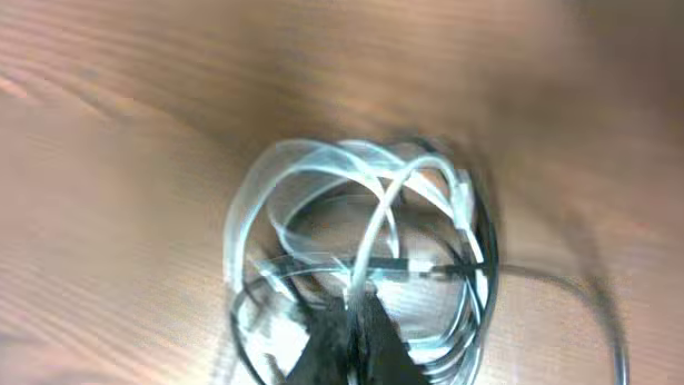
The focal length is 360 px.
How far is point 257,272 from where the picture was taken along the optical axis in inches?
9.15

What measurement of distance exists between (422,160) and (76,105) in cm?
26.5

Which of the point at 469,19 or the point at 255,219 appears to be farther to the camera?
the point at 255,219

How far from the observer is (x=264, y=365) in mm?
230

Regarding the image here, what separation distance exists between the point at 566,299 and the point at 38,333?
369 mm

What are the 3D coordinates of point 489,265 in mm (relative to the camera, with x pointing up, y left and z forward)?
(-40, -81, 197)

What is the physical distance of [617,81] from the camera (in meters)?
0.183

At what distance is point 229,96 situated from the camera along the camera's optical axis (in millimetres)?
242

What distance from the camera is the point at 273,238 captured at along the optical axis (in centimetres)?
23.0

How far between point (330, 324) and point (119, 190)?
25.0 cm

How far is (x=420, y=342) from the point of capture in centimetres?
20.4

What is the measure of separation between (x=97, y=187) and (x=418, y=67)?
0.245 m

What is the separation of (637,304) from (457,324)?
8.8 centimetres

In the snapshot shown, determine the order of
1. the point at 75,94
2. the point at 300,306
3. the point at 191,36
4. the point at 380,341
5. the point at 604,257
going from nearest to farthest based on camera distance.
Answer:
the point at 380,341 < the point at 604,257 < the point at 300,306 < the point at 191,36 < the point at 75,94

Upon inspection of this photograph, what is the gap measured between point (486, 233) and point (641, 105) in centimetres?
10.0

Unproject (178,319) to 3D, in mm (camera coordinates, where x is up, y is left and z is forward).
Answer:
(-87, 112, 247)

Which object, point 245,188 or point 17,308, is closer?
point 245,188

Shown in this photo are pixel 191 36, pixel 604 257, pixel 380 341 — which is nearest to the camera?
pixel 380 341

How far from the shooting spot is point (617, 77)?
18.3cm

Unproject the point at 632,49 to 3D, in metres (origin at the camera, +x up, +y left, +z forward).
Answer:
(0.073, -0.149, 0.182)

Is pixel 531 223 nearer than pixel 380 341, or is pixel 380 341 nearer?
pixel 380 341

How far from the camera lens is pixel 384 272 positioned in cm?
21.1

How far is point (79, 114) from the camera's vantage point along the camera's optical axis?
27.5 cm
